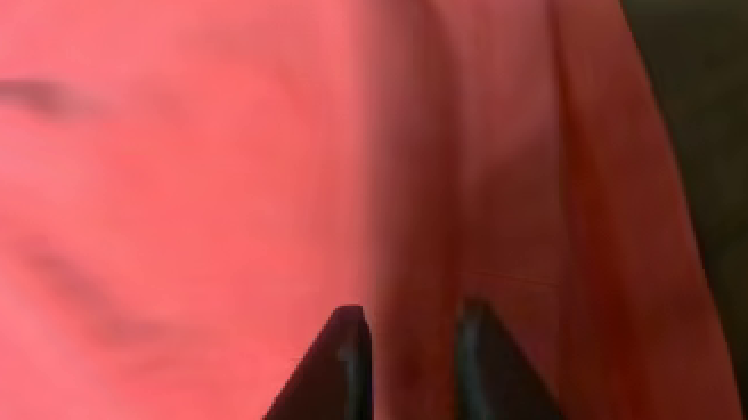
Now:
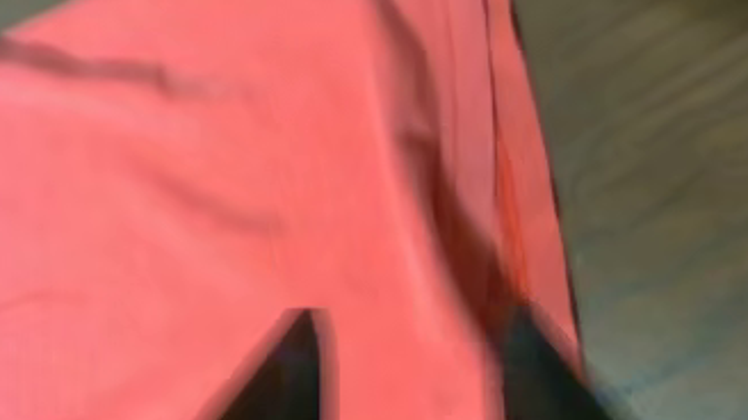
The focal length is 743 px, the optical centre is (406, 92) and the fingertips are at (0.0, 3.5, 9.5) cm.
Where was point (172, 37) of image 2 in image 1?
[71, 40]
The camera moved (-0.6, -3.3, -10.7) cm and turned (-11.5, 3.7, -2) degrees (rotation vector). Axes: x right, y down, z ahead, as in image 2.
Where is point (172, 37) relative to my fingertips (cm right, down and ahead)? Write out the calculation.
Same point in image 1: (71, 40)
Lens distortion: small
Corrected for the turn = (71, 40) rotated by (11.5, -3.7, 2) degrees = (2, -132)
Disparity in x = 2 − 172 = -170 px
Pixels from centre = 2 − 406 = -404 px
Depth = (focal length × move right − pixels from centre × move ahead) / disparity = (743 × (-0.6) − (-404) × (-10.7)) / (-170) = (-445.8 − 4322.8) / (-170) = -4768.6 / (-170) = 28.1 cm
Right of the camera = (x − centre x) × depth / focal length = (172 − 406) × 28.1 / 743 = -8.8 cm
Down from the camera = (y − centre y) × depth / focal length = (37 − 92) × 28.1 / 743 = -2.1 cm
Offset = (right, down, depth) − fingertips = (-8.8, -2.1, 28.1) − (0.0, 3.5, 9.5) = (-8.8, -5.6, 18.6) cm
If I closed now, would that point be between the fingertips? no
